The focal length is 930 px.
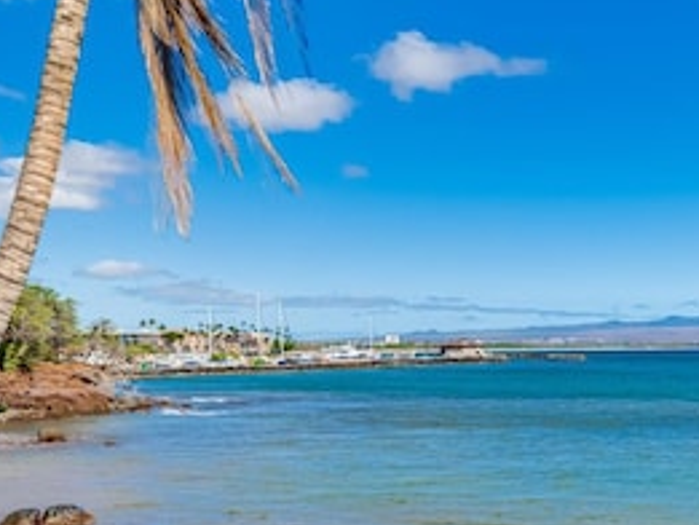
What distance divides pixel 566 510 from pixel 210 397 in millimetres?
55731

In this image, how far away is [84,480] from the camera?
2699 cm

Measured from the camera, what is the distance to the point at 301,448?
34.9 m

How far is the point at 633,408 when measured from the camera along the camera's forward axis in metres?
55.0

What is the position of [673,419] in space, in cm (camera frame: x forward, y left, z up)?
(4614, -1681, -814)

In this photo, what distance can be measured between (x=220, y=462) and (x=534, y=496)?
12042mm

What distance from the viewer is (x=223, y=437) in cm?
3928

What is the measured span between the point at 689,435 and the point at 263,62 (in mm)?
34711

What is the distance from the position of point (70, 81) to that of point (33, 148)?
19.5 inches

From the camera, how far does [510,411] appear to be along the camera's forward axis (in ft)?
180

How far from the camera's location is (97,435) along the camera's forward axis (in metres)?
42.5

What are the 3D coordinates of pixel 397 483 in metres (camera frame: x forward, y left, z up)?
(25.11, -1.33, -5.99)

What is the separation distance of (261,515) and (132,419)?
3275 cm

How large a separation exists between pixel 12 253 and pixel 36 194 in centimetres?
39

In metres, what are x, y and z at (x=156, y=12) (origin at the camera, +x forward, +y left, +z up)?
(6.85, 1.22, 1.65)

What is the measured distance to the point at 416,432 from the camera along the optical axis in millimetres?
40854

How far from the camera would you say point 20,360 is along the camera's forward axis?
191ft

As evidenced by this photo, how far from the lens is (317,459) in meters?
31.3
